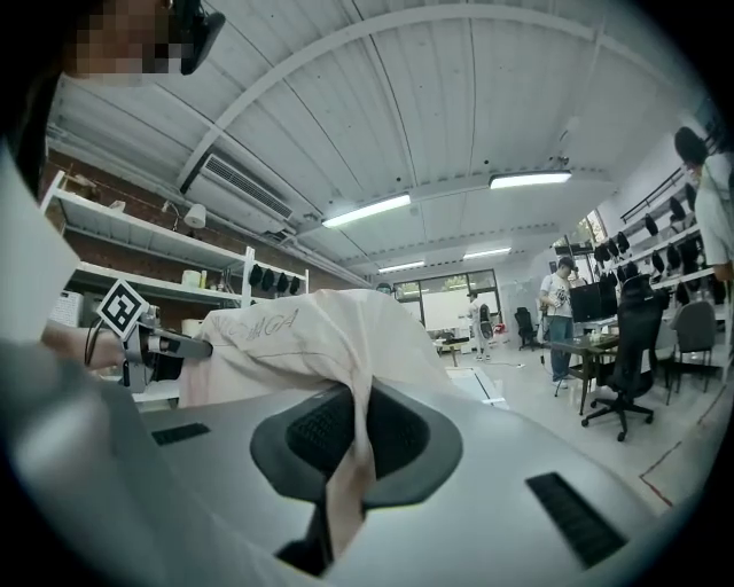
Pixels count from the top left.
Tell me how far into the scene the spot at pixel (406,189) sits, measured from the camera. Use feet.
7.2 ft
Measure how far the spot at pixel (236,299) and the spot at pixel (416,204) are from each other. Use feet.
9.1 ft
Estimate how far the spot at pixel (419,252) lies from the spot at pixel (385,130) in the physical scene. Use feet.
9.5 ft
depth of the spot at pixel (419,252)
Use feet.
12.9 ft
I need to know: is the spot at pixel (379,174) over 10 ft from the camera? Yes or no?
No
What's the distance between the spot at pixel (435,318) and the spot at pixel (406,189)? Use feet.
12.2 ft
